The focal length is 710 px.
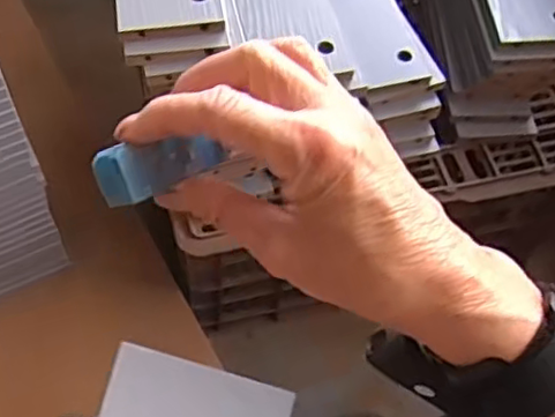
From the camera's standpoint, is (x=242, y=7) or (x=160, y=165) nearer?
(x=160, y=165)

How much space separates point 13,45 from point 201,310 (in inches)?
17.98

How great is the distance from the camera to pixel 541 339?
30.0cm

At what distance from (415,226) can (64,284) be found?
54.2cm

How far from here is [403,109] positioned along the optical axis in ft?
2.35

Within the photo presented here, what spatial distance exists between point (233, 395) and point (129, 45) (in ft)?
1.03

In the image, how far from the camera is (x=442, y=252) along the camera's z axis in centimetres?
30.4

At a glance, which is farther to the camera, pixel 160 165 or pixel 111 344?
pixel 111 344

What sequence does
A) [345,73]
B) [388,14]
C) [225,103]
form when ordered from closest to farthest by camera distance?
[225,103] < [345,73] < [388,14]

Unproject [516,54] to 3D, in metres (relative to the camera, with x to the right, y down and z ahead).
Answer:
(0.225, -0.146, 0.724)

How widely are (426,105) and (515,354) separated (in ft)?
1.47

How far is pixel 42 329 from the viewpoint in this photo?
0.75 metres

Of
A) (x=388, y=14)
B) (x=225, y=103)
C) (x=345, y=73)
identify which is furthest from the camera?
(x=388, y=14)

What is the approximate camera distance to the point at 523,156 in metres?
0.77

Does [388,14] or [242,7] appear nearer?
[242,7]

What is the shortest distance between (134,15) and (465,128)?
15.15 inches

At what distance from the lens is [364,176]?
0.29m

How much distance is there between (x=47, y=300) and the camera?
753 millimetres

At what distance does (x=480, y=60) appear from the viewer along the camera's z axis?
2.427 feet

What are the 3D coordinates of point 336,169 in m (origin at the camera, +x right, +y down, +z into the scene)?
(0.022, -0.015, 0.285)

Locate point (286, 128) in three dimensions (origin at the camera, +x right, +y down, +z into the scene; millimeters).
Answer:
(3, -31, 285)

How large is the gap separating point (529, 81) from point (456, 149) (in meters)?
0.09

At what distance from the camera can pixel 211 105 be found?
0.29m
